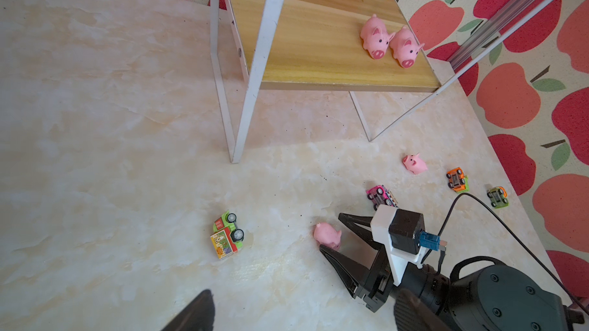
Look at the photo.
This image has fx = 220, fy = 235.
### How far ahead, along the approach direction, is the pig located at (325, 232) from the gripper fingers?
About 19.6 cm.

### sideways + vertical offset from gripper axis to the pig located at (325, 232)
2.9 cm to the right, 13.3 cm down.

